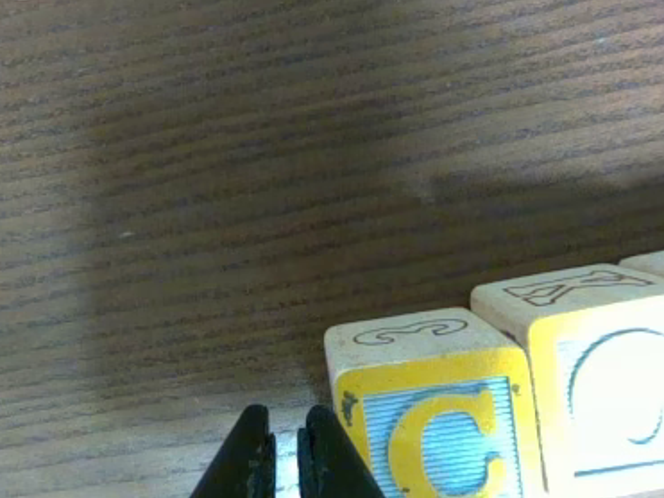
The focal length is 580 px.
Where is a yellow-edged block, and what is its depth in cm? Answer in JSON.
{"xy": [430, 384], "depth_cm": 8.5}
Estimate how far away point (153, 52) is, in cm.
11.5
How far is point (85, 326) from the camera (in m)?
0.119
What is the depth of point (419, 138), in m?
0.115
